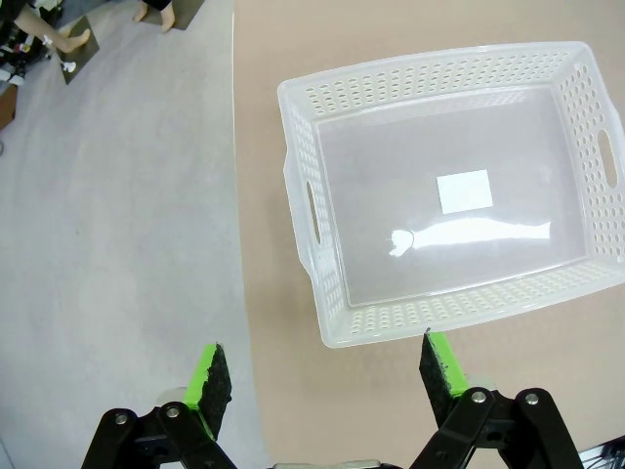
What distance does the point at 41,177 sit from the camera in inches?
58.51

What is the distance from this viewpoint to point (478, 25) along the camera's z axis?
0.294 metres

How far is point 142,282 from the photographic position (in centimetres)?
136.6

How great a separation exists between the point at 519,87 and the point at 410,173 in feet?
0.493

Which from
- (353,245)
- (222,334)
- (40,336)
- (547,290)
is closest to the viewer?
(547,290)

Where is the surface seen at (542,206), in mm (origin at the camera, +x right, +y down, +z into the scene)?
(225, -32, 294)

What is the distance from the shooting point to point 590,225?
0.278m

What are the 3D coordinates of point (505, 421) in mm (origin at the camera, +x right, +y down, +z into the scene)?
(60, 56, 88)

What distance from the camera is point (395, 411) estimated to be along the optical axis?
330mm

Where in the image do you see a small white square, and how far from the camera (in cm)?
(464,191), 31.0 cm

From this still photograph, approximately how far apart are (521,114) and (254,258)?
12.09 inches

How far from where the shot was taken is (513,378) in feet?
0.997

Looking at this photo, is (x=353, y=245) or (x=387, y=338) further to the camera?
(x=353, y=245)

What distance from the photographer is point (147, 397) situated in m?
1.386

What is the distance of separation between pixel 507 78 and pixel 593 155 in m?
0.112

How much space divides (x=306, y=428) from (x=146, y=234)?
4.033ft

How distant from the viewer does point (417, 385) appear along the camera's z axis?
0.325m

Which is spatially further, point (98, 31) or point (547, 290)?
point (98, 31)
